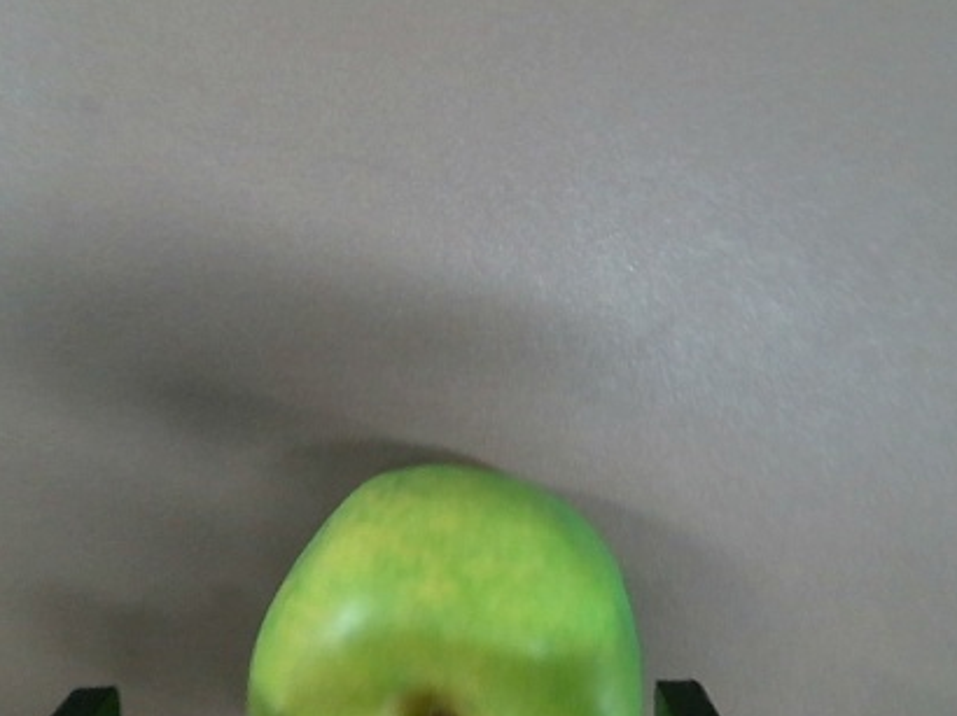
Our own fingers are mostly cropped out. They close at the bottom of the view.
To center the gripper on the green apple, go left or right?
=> right
